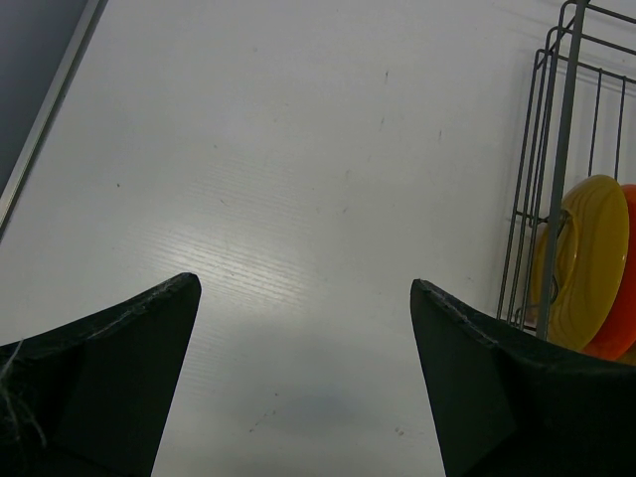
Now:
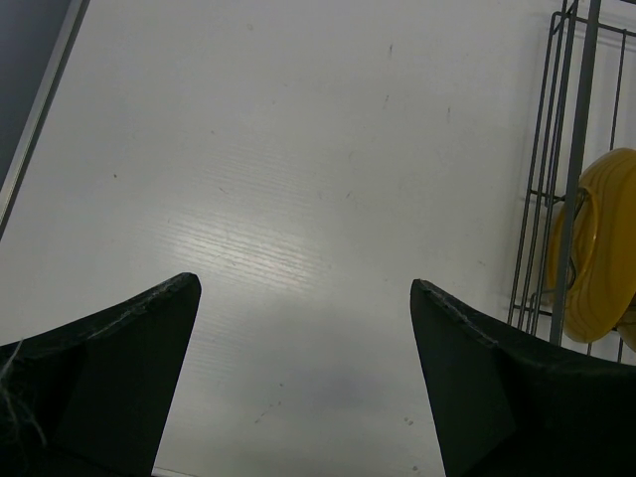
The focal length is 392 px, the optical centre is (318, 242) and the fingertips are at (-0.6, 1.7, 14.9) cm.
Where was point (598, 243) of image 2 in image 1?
[578, 261]
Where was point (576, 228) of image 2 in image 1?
[558, 247]
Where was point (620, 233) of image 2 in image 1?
[599, 252]
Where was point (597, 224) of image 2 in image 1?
[578, 243]
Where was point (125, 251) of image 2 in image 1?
[124, 259]
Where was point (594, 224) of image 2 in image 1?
[575, 243]
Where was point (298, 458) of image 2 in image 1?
[291, 468]
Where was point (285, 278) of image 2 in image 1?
[282, 289]
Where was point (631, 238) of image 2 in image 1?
[609, 257]
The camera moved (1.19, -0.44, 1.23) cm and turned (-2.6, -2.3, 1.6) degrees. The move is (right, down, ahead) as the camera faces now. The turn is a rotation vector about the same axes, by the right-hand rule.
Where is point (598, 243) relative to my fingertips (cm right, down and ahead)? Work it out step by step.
In image 1: (578, 261)
Lens distortion: small
With the camera's turn undone = (578, 261) rotated by (2.6, 2.3, -1.6) degrees = (601, 236)
Disparity in y = 236 − 243 = -7 px, too small to triangulate
Depth ≈ 25.8 cm
Right of the camera ≈ 18.7 cm
Down from the camera ≈ 0.1 cm
From the fingertips = (right, down, depth) − fingertips = (18.7, 0.1, 25.8) − (-0.6, 1.7, 14.9) = (19.3, -1.6, 10.9) cm
Would the fingertips close on that exact spot? no
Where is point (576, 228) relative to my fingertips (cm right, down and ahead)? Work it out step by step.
In image 1: (558, 247)
Lens distortion: small
With the camera's turn undone = (558, 247) rotated by (2.6, 2.3, -1.6) degrees = (580, 222)
Disparity in y = 222 − 228 = -6 px, too small to triangulate
Depth ≈ 27.8 cm
Right of the camera ≈ 18.6 cm
Down from the camera ≈ -1.0 cm
From the fingertips = (right, down, depth) − fingertips = (18.6, -1.0, 27.8) − (-0.6, 1.7, 14.9) = (19.2, -2.7, 12.9) cm
Would the fingertips close on that exact spot? no
